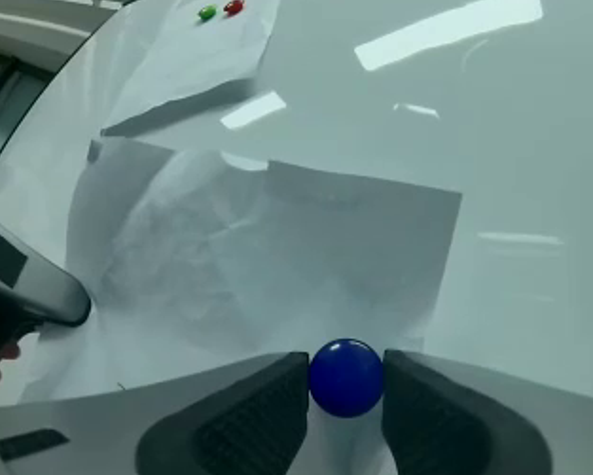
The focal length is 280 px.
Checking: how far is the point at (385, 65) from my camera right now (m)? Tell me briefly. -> The point at (385, 65) sits about 0.182 m away.
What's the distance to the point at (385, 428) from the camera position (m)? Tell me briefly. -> It's roughly 0.101 m from the lens.
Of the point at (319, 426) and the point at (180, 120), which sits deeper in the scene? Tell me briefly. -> I think the point at (180, 120).
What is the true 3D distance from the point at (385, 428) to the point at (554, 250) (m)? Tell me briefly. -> Best guess: 0.111 m.
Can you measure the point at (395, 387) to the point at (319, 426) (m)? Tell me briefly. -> roughly 0.043 m
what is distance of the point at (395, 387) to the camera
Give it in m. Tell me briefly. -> Around 0.095 m.
